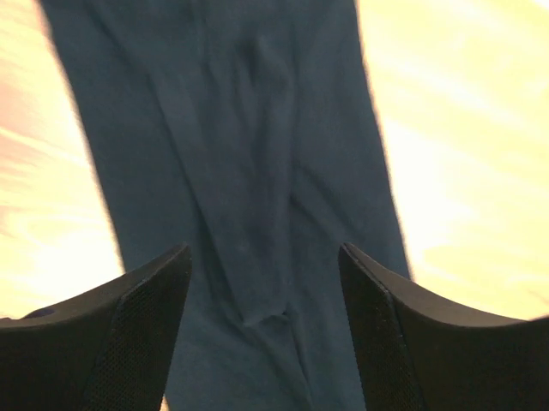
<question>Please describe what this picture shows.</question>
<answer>A dark, wrinkled piece of cloth lies on a pale, brightly lit surface, with two black gripper fingers visible at the lower edge.</answer>
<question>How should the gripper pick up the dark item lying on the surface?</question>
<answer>Pinch a raised fold gently and lift slowly.</answer>
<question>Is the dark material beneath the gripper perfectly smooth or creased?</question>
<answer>Creased</answer>
<question>Distance, please: fingertips to the cloth @ (x=250, y=170). Reply in plain English.</question>
<answer>About 4.1 in.</answer>
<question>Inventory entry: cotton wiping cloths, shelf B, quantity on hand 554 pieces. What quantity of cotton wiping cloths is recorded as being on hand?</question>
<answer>The recorded quantity on hand is 554 pieces.</answer>
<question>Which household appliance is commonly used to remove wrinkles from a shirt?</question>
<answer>A clothes iron</answer>
